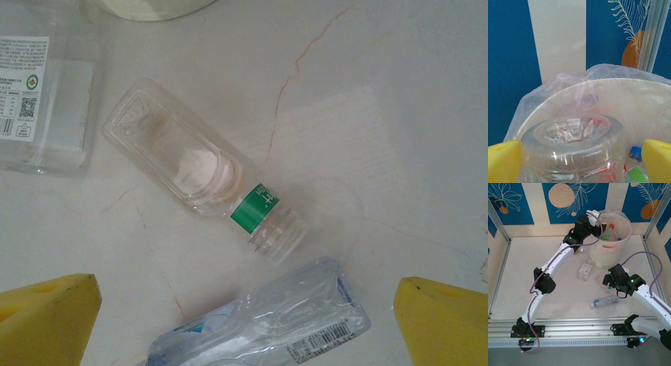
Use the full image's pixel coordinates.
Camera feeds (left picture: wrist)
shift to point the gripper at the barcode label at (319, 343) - right: 4.7 cm and down: 10.2 cm
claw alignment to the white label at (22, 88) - left: 17.7 cm and up: 3.4 cm
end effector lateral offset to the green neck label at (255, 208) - right: 0.7 cm
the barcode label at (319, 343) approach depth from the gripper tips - 5.4 cm
